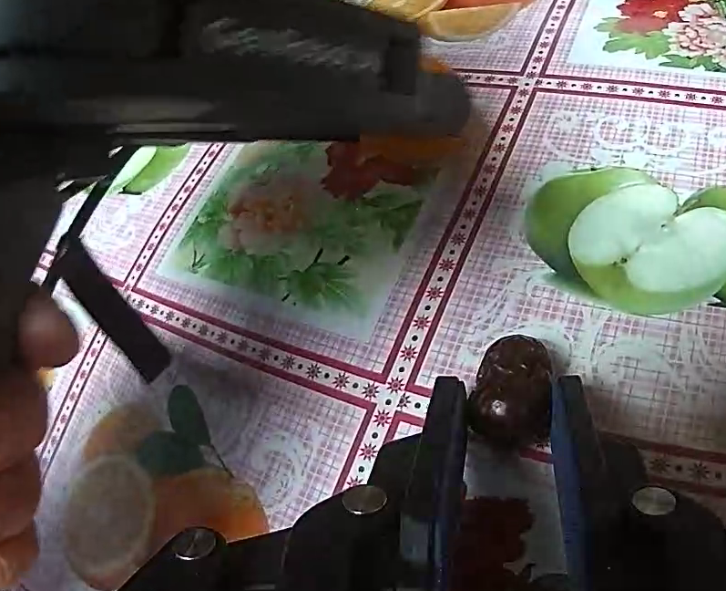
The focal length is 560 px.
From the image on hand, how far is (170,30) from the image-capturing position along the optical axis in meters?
0.058

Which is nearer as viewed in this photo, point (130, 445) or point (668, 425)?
point (668, 425)

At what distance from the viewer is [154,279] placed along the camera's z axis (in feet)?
0.662

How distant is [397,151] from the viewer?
0.616 ft

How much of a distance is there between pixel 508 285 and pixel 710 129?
83 mm

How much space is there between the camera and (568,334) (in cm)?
13.1

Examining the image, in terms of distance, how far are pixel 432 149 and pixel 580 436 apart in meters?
0.119

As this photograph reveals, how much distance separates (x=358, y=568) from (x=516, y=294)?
92mm

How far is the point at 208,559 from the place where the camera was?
0.072 metres

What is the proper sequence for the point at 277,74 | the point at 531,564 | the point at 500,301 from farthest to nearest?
1. the point at 500,301
2. the point at 531,564
3. the point at 277,74

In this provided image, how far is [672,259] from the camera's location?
0.422 feet

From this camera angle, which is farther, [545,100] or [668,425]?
[545,100]

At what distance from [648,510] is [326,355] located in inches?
3.99

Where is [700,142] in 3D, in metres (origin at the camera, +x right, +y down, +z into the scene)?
(0.101, -0.046, 0.143)

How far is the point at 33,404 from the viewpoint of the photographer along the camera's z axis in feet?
0.309

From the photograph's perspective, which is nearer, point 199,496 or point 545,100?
point 199,496

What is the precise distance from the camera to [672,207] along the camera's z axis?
136 millimetres

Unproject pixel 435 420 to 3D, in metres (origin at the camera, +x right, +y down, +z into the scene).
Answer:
(0.013, 0.024, 0.104)

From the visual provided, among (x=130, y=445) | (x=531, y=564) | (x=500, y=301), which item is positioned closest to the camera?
(x=531, y=564)

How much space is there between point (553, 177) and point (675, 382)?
0.243ft

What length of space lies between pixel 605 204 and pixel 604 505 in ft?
0.321

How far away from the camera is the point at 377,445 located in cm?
13.7

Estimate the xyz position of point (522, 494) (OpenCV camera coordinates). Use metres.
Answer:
(0.034, 0.045, 0.117)
